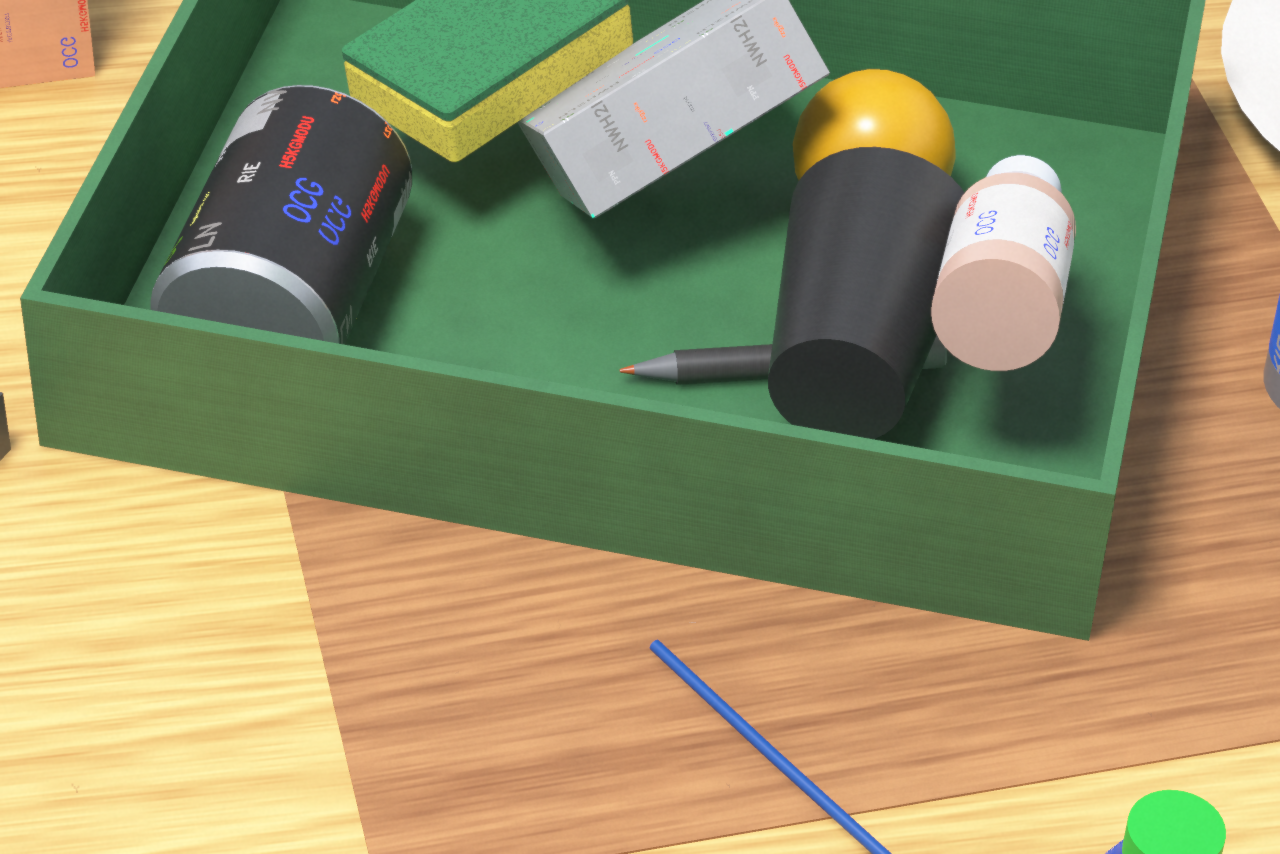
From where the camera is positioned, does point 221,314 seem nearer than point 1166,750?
No

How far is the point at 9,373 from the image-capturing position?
4.323 ft

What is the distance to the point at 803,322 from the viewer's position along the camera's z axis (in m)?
1.25

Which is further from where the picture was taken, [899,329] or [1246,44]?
[1246,44]

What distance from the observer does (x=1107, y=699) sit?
1.21 metres

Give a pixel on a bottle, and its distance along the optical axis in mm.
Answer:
(1005, 267), 1223 mm

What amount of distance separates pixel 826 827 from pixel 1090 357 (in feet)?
0.86

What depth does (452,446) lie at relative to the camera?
48.71 inches

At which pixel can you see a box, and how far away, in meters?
(671, 98), 1.311 meters

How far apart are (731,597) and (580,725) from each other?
0.273 ft

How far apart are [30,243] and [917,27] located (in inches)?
14.90

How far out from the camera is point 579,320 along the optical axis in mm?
1343

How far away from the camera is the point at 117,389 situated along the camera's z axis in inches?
49.49

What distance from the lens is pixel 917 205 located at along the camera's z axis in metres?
1.29

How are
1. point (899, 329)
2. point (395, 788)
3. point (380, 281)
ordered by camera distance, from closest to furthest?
point (395, 788)
point (899, 329)
point (380, 281)

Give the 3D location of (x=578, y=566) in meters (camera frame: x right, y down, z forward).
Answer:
(-0.023, 0.051, 1.250)

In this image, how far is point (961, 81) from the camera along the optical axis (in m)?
1.44

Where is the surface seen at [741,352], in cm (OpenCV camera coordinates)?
(3.9, -2.9, 131.2)

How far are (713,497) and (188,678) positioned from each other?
0.649 ft
